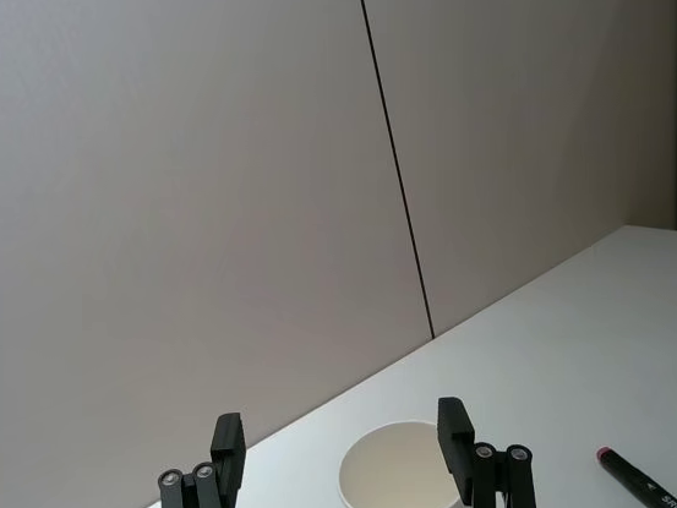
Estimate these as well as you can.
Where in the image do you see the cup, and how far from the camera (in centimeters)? <397, 473>, 34.2 cm
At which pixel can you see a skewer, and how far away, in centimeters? I don't see a skewer.
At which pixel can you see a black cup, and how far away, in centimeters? The camera can't see the black cup from here.
